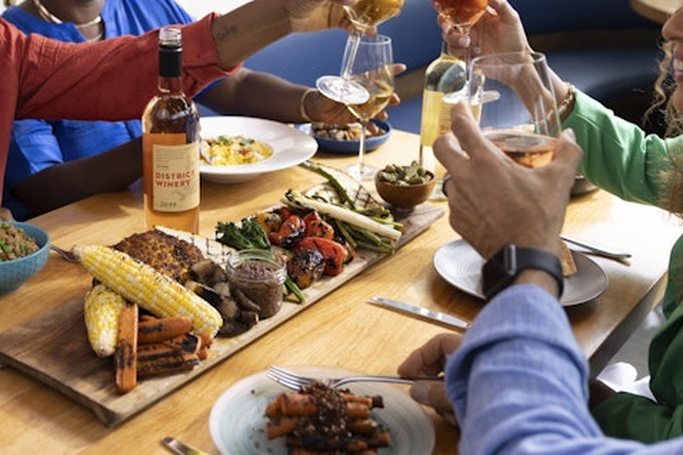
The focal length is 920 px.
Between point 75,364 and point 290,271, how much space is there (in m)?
0.48

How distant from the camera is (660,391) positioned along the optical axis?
1.60 meters

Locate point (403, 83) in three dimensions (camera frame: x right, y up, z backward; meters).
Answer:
(0.33, 0.77, -4.98)

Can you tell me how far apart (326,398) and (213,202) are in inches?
35.0

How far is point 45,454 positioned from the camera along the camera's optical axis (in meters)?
1.24

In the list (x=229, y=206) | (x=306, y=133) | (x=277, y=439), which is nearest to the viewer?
(x=277, y=439)

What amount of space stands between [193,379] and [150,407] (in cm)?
10

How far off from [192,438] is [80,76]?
4.17 feet

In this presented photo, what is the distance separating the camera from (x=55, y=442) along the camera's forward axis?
1.27 meters

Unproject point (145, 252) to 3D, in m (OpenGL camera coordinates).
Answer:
(-0.35, -0.05, -1.65)

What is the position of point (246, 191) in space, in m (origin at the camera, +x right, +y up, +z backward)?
(-0.23, 0.09, -2.19)

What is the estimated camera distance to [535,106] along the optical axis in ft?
4.56

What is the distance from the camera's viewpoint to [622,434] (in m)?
1.51

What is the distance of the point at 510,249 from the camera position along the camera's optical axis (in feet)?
3.97

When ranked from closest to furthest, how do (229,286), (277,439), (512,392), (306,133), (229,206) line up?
(512,392), (277,439), (229,286), (229,206), (306,133)

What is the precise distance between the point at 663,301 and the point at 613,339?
211 mm

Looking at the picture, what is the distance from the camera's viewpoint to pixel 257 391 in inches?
54.3

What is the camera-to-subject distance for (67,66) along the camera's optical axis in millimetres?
2285

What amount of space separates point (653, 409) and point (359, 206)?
784 millimetres

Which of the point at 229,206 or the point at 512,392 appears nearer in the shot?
the point at 512,392

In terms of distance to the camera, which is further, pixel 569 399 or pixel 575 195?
pixel 575 195

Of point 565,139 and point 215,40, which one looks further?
point 215,40

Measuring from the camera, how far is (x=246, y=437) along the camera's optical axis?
1.30 m
